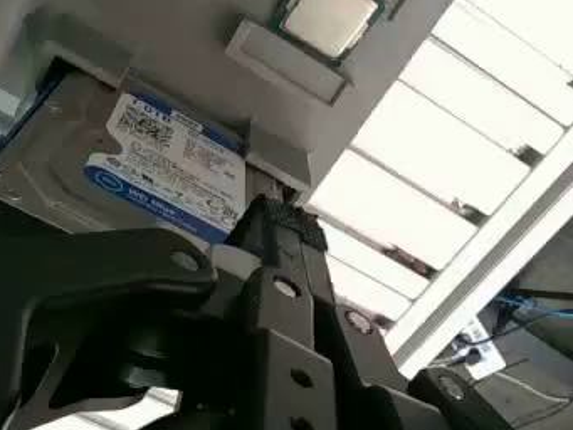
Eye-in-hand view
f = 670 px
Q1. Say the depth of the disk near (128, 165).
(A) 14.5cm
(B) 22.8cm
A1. B

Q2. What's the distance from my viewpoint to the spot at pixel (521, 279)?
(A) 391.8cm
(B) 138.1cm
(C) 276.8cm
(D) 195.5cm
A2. B

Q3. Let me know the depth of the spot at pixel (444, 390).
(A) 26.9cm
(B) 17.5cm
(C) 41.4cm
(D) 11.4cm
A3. D

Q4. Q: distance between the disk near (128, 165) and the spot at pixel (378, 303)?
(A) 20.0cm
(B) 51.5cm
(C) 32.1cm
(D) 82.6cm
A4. A

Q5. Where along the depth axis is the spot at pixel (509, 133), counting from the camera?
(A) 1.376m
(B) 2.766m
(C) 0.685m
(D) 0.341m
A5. D

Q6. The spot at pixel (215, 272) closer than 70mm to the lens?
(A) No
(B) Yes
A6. A

